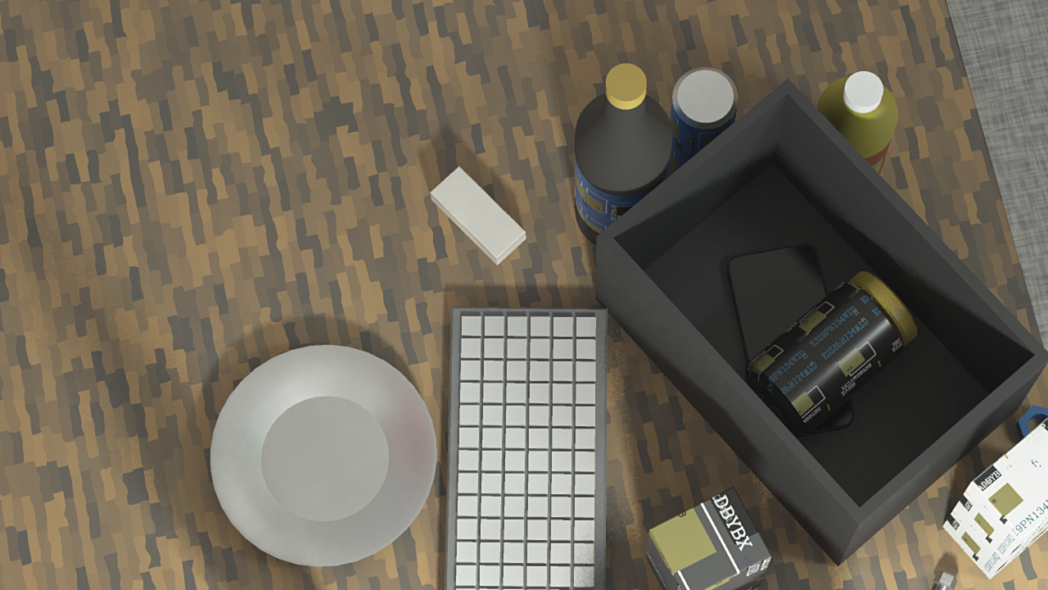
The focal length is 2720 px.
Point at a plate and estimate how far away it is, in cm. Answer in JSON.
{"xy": [323, 456], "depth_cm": 223.4}
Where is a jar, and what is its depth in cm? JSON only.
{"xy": [831, 352], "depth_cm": 216.5}
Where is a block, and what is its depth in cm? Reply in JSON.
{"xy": [478, 215], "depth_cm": 227.2}
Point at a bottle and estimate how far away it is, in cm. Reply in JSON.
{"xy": [619, 151], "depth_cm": 207.9}
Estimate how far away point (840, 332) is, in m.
2.169
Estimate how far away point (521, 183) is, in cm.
230.2
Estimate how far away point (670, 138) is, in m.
2.111
